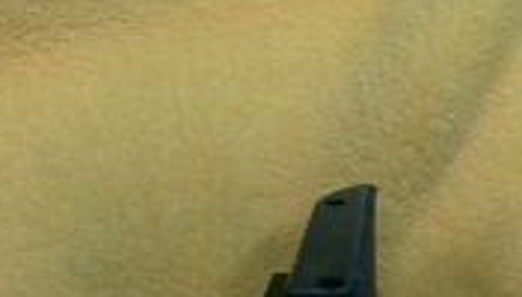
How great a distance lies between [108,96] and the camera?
13.6 cm

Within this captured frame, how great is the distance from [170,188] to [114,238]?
14 millimetres

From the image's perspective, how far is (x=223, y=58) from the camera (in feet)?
0.47

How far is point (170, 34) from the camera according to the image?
147mm

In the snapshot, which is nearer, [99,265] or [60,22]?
[99,265]

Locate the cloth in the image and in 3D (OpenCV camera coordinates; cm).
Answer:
[134,72], at (-2.4, -1.5, 14.0)

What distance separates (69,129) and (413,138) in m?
0.07

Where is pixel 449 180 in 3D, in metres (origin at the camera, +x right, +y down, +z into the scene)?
(0.037, 0.006, 0.123)

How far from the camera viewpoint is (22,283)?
109 mm

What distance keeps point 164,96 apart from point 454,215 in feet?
0.20

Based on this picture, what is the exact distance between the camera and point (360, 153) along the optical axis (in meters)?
0.13

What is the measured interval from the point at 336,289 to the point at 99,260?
0.170 ft

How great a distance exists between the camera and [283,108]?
0.14m

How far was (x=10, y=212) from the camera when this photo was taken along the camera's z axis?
118 mm

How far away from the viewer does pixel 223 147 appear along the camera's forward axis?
130 millimetres

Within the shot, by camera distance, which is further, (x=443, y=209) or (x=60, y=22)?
(x=60, y=22)

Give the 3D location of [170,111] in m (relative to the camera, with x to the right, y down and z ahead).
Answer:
(-0.017, -0.007, 0.135)
